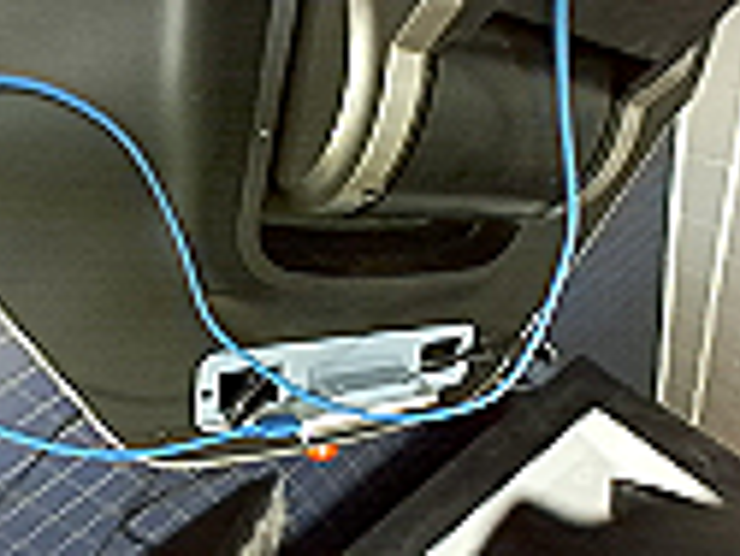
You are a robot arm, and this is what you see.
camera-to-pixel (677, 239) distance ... 1309 mm
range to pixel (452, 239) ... 399 mm
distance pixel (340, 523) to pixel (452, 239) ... 853 mm
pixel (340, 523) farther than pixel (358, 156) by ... 840 mm
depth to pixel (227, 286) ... 289 mm
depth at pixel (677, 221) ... 1277 mm
